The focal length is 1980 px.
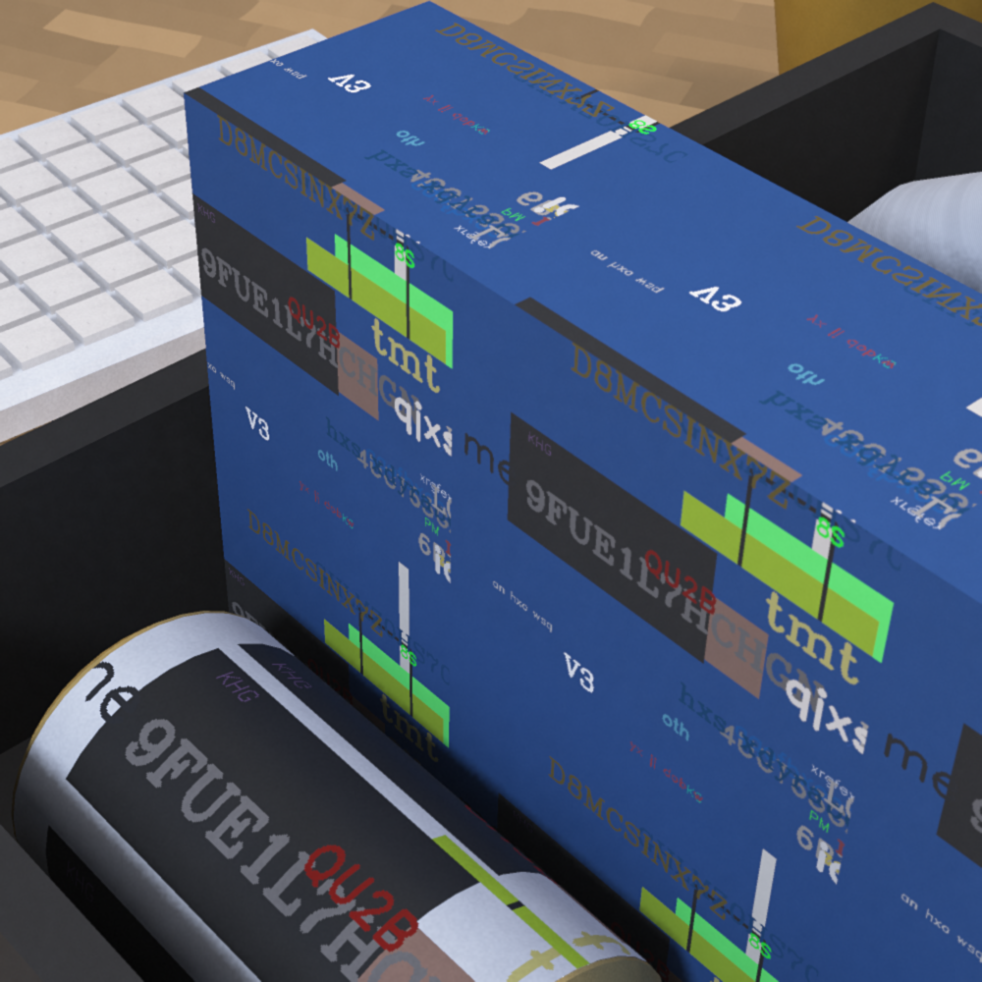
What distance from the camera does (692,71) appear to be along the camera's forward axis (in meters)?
0.703

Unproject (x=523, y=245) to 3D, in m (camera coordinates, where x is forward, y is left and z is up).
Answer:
(0.327, -0.005, 0.040)

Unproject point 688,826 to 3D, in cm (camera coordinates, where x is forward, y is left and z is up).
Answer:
(33.9, -3.4, -5.7)

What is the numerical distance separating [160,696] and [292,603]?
0.054m

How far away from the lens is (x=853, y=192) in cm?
58.0

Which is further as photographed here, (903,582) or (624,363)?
(624,363)

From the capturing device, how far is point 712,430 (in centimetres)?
29.0

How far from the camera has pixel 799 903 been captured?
324 mm

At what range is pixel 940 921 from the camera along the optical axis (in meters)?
0.297

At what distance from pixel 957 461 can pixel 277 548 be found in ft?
0.565

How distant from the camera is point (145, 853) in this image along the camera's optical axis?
1.176ft

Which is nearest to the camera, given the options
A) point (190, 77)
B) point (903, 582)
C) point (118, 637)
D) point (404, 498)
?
point (903, 582)

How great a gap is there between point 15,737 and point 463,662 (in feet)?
0.425

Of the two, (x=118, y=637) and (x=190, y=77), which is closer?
(x=118, y=637)

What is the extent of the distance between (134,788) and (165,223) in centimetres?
27.0

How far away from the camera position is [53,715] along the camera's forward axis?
0.379m

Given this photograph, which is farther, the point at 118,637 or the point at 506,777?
the point at 118,637

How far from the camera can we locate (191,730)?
1.203 feet

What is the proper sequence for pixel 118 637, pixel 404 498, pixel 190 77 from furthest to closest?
1. pixel 190 77
2. pixel 118 637
3. pixel 404 498

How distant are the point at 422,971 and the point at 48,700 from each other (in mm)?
157

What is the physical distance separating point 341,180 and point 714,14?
42.8cm

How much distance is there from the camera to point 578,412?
313 millimetres

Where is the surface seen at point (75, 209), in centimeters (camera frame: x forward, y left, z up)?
(59.9, 12.6, 8.5)
